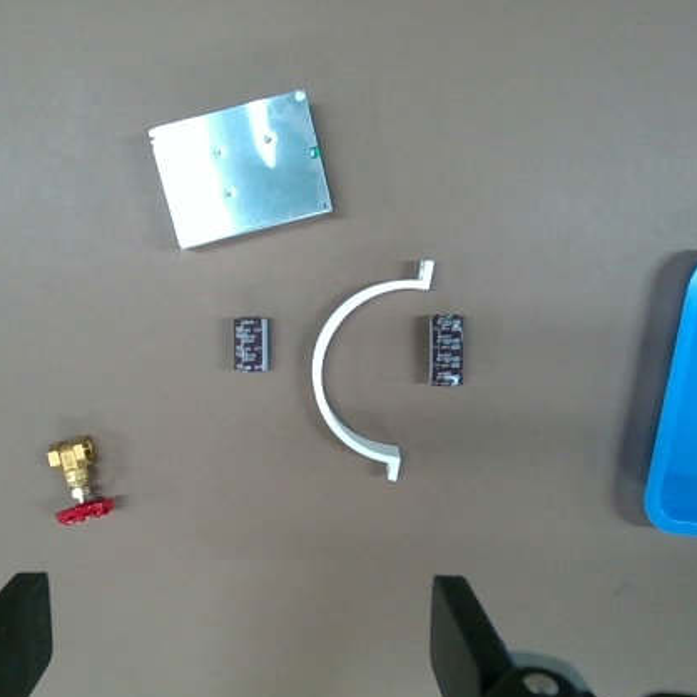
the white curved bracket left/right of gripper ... Right
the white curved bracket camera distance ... 58.6cm
